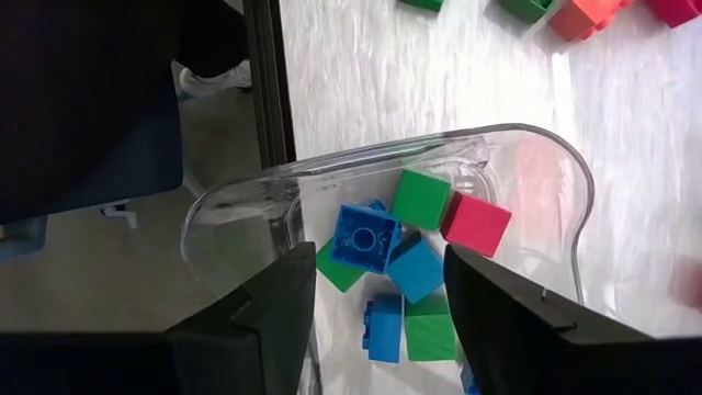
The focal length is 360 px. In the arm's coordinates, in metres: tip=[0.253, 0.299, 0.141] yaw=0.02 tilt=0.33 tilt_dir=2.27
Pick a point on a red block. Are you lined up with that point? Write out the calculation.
Red block: at (476, 219)
Where the gripper would land: (406, 211)
Error right in the picture ~ 0.041 m
Error up in the picture ~ -0.005 m
Picture right, in the arm's axes = (cos(yaw), sin(yaw)) = (cos(0.02), sin(0.02)) = (1.000, 0.020)
Picture up, in the arm's axes = (-sin(yaw), cos(yaw)) = (-0.020, 1.000)
Move = error right * picture right + error up * picture up = 0.041 * (1.000, 0.020) + (-0.005) * (-0.020, 1.000) = (0.041, -0.004) m
New position = tip + move = (0.253, 0.299) + (0.041, -0.004) = (0.294, 0.295) m
Length of the move = sqrt(0.041**2 + (-0.004)**2) = 0.041 m
Lined up (within 0.02 m)? 0.041 >= 0.02, so no
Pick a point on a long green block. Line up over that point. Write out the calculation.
Long green block: at (422, 192)
Where the gripper would land: (406, 211)
Error right in the picture ~ 0.009 m
Error up in the picture ~ 0.012 m
Picture right, in the arm's axes = (cos(yaw), sin(yaw)) = (cos(0.02), sin(0.02)) = (1.000, 0.020)
Picture up, in the arm's axes = (-sin(yaw), cos(yaw)) = (-0.020, 1.000)
Move = error right * picture right + error up * picture up = 0.009 * (1.000, 0.020) + 0.012 * (-0.020, 1.000) = (0.009, 0.012) m
New position = tip + move = (0.253, 0.299) + (0.009, 0.012) = (0.262, 0.311) m
Length of the move = sqrt(0.009**2 + 0.012**2) = 0.015 m
Lined up already (within 0.02 m)? 0.015 < 0.02, so yes
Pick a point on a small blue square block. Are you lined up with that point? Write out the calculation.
Small blue square block: at (384, 308)
Where the gripper would land: (406, 211)
Error right in the picture ~ -0.013 m
Error up in the picture ~ -0.065 m
Picture right, in the arm's axes = (cos(yaw), sin(yaw)) = (cos(0.02), sin(0.02)) = (1.000, 0.020)
Picture up, in the arm's axes = (-sin(yaw), cos(yaw)) = (-0.020, 1.000)
Move = error right * picture right + error up * picture up = -0.013 * (1.000, 0.020) + (-0.065) * (-0.020, 1.000) = (-0.012, -0.065) m
New position = tip + move = (0.253, 0.299) + (-0.012, -0.065) = (0.241, 0.234) m
Length of the move = sqrt((-0.012)**2 + (-0.065)**2) = 0.066 m
Lined up (within 0.02 m)? 0.066 >= 0.02, so no
